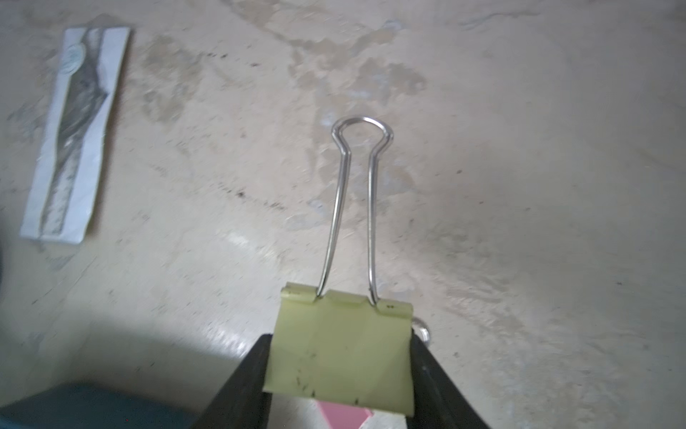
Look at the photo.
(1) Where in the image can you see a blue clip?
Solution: I can't tell, because I don't see any blue clip.
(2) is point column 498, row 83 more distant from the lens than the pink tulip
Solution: I can't find the pink tulip in this picture.
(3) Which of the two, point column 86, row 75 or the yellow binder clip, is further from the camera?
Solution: point column 86, row 75
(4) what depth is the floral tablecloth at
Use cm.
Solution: I don't see any floral tablecloth in this image.
